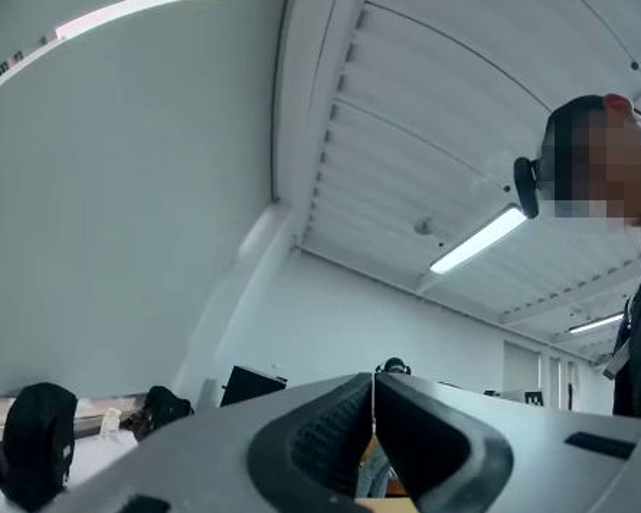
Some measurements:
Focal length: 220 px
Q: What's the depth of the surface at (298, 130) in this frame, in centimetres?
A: 157 centimetres.
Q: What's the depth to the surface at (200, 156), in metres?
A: 1.06 metres.
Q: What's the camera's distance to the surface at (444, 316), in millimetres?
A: 3067 millimetres.
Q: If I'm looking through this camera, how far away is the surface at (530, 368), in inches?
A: 116 inches.
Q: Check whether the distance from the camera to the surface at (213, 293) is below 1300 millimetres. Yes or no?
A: No.
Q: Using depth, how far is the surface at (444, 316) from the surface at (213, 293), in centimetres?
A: 322 centimetres.
